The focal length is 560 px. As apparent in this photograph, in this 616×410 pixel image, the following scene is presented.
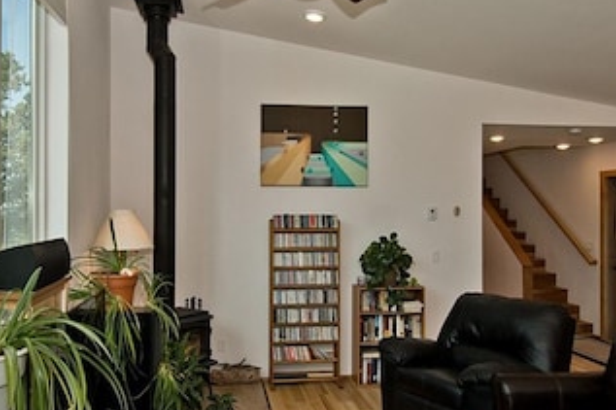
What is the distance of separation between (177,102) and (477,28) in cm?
247

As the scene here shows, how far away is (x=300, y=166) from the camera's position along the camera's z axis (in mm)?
4987

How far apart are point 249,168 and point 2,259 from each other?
3.29m

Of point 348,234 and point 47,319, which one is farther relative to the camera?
point 348,234

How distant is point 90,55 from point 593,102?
4467 mm

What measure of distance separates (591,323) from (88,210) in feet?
19.9

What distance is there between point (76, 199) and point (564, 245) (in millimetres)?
6254

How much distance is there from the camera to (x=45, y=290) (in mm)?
1949

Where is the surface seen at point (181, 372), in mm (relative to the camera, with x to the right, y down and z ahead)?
(-765, 1001, 3328)

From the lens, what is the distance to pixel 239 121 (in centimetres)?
492

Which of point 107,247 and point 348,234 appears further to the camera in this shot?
point 348,234

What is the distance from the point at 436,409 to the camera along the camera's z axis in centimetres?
340

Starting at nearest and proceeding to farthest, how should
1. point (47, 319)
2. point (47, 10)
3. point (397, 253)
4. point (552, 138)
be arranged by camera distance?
point (47, 319) < point (47, 10) < point (397, 253) < point (552, 138)

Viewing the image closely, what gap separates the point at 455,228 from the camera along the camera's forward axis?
5.29m

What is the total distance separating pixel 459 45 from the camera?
4.41 m

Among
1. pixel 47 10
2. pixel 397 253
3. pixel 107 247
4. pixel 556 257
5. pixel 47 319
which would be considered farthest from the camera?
pixel 556 257

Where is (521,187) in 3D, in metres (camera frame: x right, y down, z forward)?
(2.95, -0.25, 8.10)

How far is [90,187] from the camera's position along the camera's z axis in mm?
3811

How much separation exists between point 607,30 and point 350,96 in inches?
80.3

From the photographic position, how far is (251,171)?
493 centimetres

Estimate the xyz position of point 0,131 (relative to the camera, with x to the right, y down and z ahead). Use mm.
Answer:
(-1378, -331, 2417)

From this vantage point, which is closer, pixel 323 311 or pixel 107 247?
pixel 107 247

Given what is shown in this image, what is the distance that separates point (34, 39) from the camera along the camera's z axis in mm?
2887
